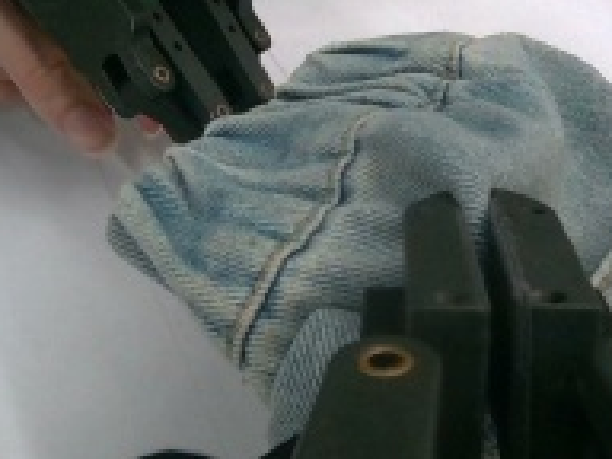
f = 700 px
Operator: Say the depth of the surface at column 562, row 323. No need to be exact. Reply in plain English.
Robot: About 0.07 meters.
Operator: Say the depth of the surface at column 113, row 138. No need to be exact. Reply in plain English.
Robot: About 0.24 meters.
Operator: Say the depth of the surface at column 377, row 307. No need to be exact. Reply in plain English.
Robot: About 0.09 meters.
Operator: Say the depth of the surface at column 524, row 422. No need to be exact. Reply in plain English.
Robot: About 0.08 meters.
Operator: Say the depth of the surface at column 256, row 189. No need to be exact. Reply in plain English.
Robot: About 0.14 meters.
